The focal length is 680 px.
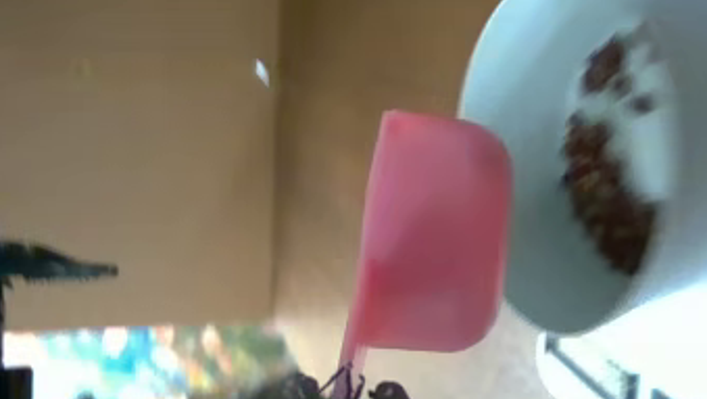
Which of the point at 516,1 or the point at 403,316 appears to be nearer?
the point at 403,316

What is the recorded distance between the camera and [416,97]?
53.1cm

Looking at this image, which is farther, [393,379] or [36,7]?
[36,7]

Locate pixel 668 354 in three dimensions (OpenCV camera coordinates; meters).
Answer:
(0.120, 0.059, 0.259)

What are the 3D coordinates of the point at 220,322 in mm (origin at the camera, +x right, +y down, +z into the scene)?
(-212, 195, 1093)

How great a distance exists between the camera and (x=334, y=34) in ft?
2.415

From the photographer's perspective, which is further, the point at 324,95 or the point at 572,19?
the point at 324,95

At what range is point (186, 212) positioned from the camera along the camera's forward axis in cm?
102.9

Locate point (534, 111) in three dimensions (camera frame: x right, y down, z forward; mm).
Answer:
(75, -36, 276)

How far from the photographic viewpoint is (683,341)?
0.251m

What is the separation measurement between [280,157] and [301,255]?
0.179 meters

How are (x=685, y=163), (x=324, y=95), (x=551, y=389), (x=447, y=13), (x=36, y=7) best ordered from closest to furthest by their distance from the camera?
(x=685, y=163), (x=551, y=389), (x=447, y=13), (x=324, y=95), (x=36, y=7)

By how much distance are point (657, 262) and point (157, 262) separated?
3.085 feet

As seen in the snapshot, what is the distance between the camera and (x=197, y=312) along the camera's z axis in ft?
3.535

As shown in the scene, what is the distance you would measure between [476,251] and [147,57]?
922 mm

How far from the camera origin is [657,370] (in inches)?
10.47

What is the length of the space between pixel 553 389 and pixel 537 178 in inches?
5.01

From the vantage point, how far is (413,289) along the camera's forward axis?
0.363 feet

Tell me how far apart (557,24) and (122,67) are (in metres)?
0.818

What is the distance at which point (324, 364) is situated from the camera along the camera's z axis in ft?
2.679

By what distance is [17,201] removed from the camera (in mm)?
956

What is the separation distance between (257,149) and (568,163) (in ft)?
2.619

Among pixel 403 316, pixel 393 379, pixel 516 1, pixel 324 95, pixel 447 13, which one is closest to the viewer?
pixel 403 316
